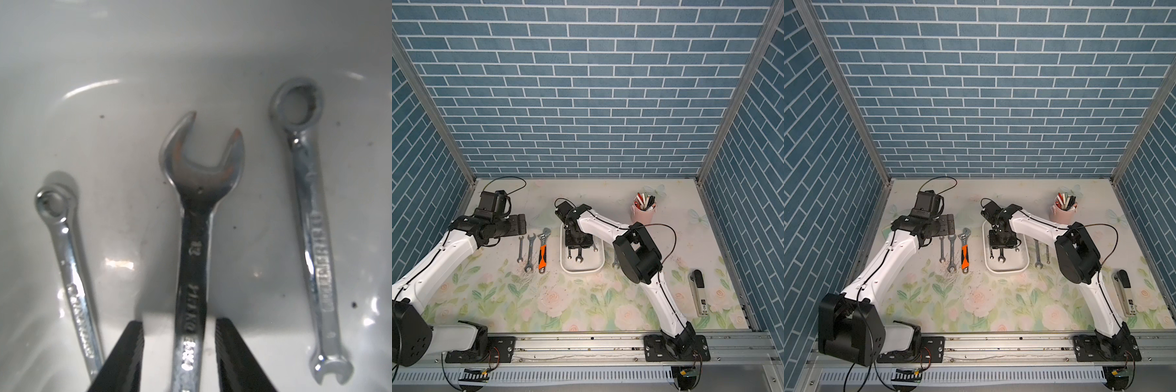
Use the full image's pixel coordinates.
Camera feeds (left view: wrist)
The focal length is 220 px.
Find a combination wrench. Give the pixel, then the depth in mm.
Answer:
[315,243], 89 mm

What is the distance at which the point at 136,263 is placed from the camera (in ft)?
0.286

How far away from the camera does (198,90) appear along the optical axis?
71 mm

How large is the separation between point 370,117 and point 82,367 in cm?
15.4

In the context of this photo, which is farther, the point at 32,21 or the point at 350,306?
the point at 350,306

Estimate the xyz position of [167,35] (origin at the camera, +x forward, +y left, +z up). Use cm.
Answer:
(6.6, 0.9, 4.4)

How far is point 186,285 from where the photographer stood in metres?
0.085

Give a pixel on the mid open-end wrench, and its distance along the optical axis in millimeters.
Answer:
(196, 210), 78 millimeters

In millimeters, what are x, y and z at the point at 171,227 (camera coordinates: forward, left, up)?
(84, 10, -11)

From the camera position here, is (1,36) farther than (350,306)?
No

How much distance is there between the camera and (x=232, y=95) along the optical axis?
73 millimetres

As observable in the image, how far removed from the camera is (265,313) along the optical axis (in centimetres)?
9.7

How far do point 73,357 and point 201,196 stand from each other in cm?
10.0

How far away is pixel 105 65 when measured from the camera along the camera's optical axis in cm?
6.6

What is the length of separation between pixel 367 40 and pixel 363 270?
0.075 m

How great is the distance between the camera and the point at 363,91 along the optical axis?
75mm

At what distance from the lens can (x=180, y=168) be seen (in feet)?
0.248

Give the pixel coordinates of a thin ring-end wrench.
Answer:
[71, 267]
